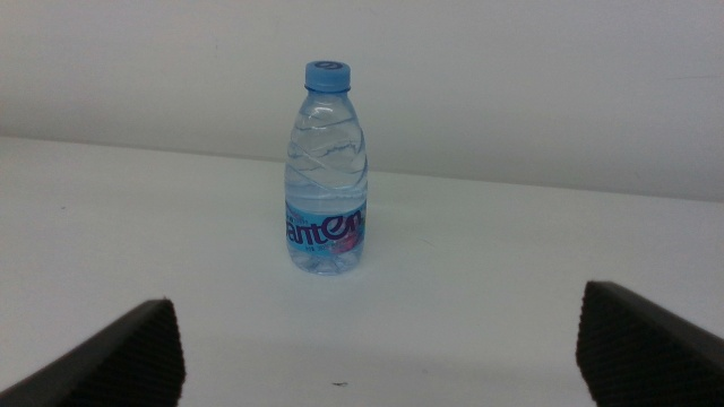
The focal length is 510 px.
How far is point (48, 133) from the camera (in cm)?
64.9
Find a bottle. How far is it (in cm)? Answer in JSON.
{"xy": [325, 171], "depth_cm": 35.8}
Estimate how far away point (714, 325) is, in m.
0.392
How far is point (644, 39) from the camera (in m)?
0.544
